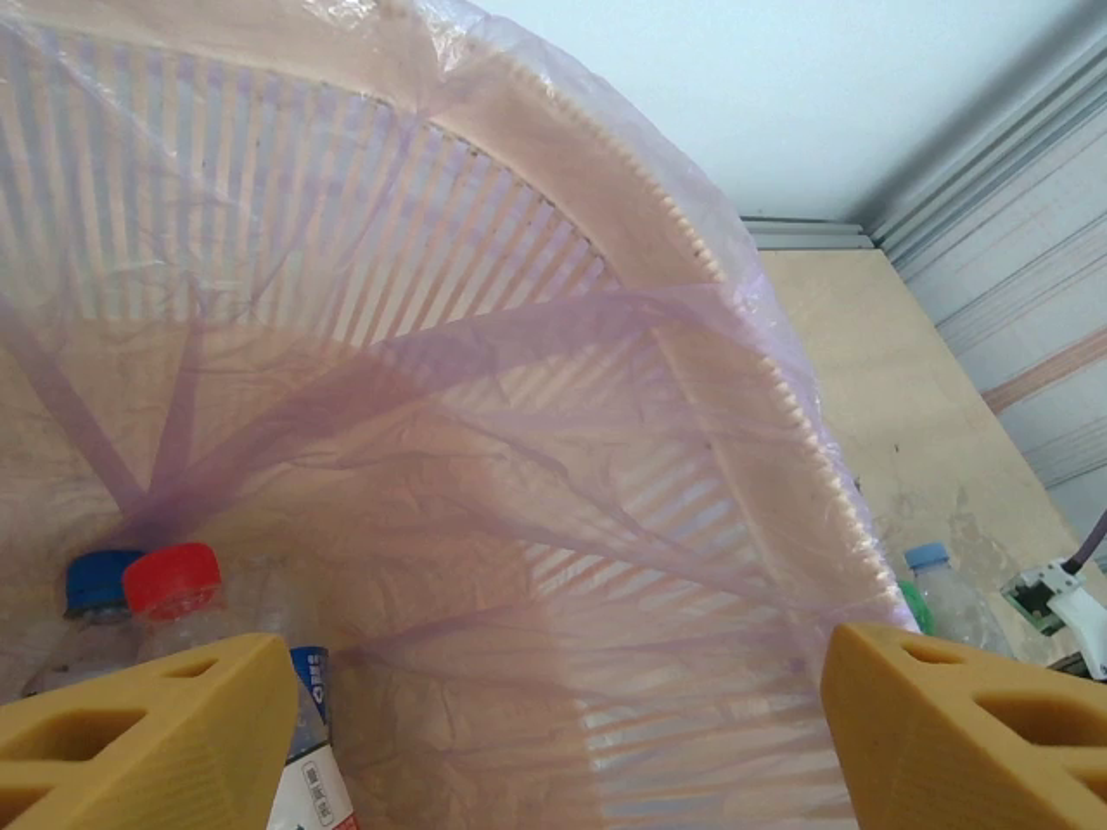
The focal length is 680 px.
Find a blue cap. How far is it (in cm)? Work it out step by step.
Location: (95, 580)
Opposite edges: (105, 550), (105, 614)
Size in pixels = 614 - 550 = 64 px
Real size ≈ 2.6 cm
Depth = focal length · real size / size in pixels = 680 · 2.6 / 64 = 27.6 cm
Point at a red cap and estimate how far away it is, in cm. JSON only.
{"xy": [170, 576], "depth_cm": 25.1}
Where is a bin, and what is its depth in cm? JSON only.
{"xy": [727, 277], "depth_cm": 13.4}
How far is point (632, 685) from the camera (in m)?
0.176
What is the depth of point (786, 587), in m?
0.129
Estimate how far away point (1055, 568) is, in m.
0.473
